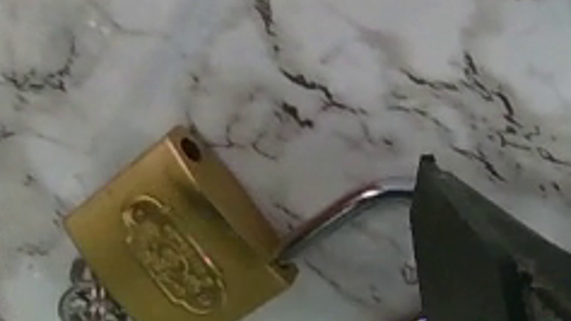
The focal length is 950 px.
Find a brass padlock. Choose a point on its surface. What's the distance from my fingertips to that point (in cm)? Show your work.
Where the fingertips would meet: at (194, 196), depth ≈ 14.9 cm
Brass padlock: at (174, 244), depth ≈ 17.8 cm
Ahead = object depth − fingertip depth = 17.8 − 14.9 = 2.9 cm
Right of the fingertips ≈ -0.5 cm
Down from the fingertips ≈ 1.3 cm
Total distance = √(ahead² + right² + down²) = √(2.9² + (-0.5)² + 1.3²) = 3.2 cm
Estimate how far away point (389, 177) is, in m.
0.17
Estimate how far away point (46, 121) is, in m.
0.20
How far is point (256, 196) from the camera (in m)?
0.18
